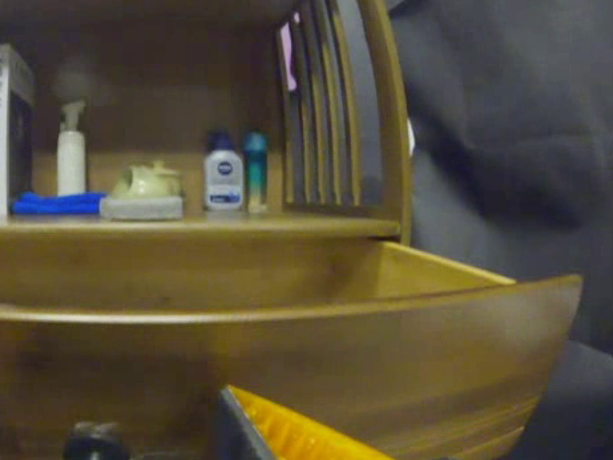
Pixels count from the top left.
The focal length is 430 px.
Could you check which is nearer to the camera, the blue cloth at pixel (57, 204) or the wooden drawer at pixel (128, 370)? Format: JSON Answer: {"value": "wooden drawer"}
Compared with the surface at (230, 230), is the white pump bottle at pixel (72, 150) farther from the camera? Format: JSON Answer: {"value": true}
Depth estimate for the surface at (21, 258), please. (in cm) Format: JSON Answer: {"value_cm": 31.9}
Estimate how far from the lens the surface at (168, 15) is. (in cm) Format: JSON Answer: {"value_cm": 59.2}
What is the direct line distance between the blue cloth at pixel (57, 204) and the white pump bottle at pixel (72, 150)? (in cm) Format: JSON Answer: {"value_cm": 13.7}
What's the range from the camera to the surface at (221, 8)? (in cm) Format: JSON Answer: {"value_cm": 59.1}
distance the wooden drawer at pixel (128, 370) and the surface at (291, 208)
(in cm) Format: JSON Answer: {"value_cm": 58.0}
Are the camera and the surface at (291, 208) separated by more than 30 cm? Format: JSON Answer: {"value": true}
